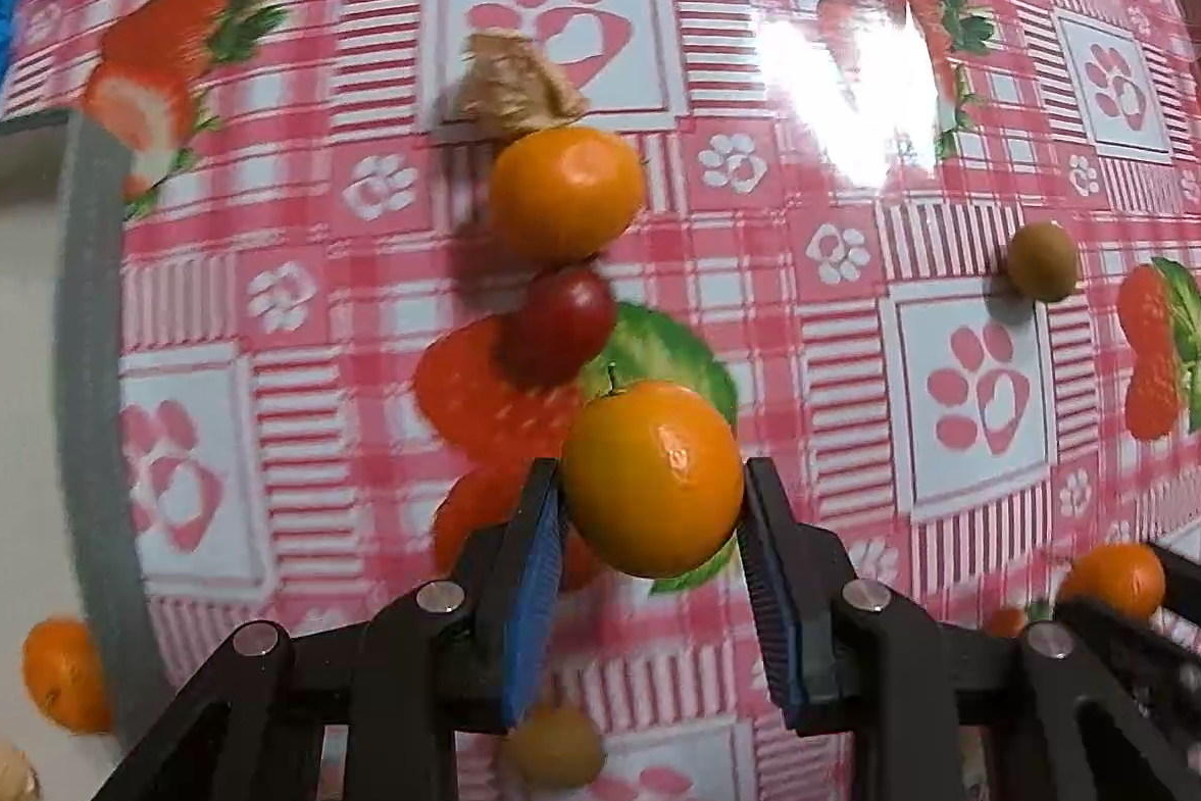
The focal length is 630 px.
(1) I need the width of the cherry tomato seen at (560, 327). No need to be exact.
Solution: 2 centimetres.
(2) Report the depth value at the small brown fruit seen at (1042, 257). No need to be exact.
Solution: 17 centimetres.
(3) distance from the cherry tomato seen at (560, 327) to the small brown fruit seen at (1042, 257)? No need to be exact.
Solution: 15 centimetres.
